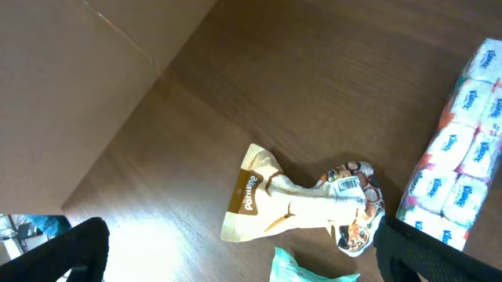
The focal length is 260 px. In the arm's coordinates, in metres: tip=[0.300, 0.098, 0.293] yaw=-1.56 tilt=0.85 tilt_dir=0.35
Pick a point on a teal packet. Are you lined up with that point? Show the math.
Teal packet: pixel (283, 263)
Going straight down, the gripper lands at: (322, 230)
Error right in the picture ≈ -0.050 m
Error up in the picture ≈ -0.043 m
Picture right, in the arm's axes = (cos(yaw), sin(yaw)) = (cos(-1.56), sin(-1.56)) = (0.011, -1.000)
Picture up, in the arm's axes = (-sin(yaw), cos(yaw)) = (1.000, 0.011)
Move = error right × picture right + error up × picture up = -0.050 × (0.011, -1.000) + (-0.043) × (1.000, 0.011) = (-0.044, 0.050) m
Goal = tip + move = (0.300, 0.098) + (-0.044, 0.050) = (0.256, 0.148) m
Distance to move = √((-0.044)² + 0.050²) = 0.067 m
Lined up (within 0.02 m)? 0.067 ≥ 0.02, so no
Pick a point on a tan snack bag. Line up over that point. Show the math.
Tan snack bag: pixel (274, 207)
Going straight down, the gripper lands at: (322, 230)
Error right in the picture ≈ -0.059 m
Error up in the picture ≈ 0.031 m
Picture right, in the arm's axes = (cos(yaw), sin(yaw)) = (cos(-1.56), sin(-1.56)) = (0.011, -1.000)
Picture up, in the arm's axes = (-sin(yaw), cos(yaw)) = (1.000, 0.011)
Move = error right × picture right + error up × picture up = -0.059 × (0.011, -1.000) + 0.031 × (1.000, 0.011) = (0.030, 0.059) m
Goal = tip + move = (0.300, 0.098) + (0.030, 0.059) = (0.330, 0.157) m
Distance to move = √(0.030² + 0.059²) = 0.066 m
Lined up to begin with (within 0.02 m)? 0.066 ≥ 0.02, so no
